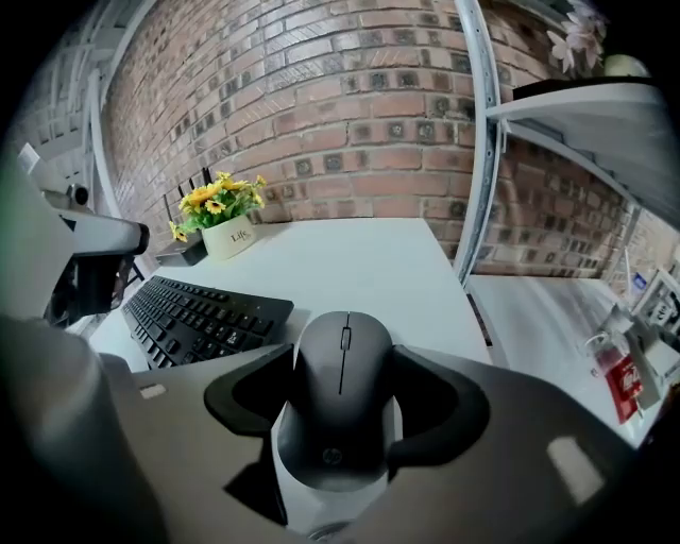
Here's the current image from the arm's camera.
Q: What distance separates the keyboard at (197,312) from the camera in mm?
A: 146 millimeters
Q: Please verify whether the lens is less than 30 millimeters from the dark grey mouse at (342,392). Answer yes or no.
A: No
Q: Which is farther from the spot the photo was taken from, pixel (264,174) or pixel (442,328)?
A: Pixel (264,174)
Q: How far is pixel (388,351) from me, looking through this camera in mm?
A: 87 millimeters
Q: Tell me the distance between the camera and pixel (290,150). I need it in mm.
A: 346 millimeters
Q: what depth is pixel (219,316) at
I need it in mm.
A: 140 millimeters
Q: Please give distance of pixel (264,174) from the keyboard at (197,312). I need it in mm.
A: 410 millimeters
Q: How much distance separates the camera from pixel (476,184) in mm?
A: 253 millimeters
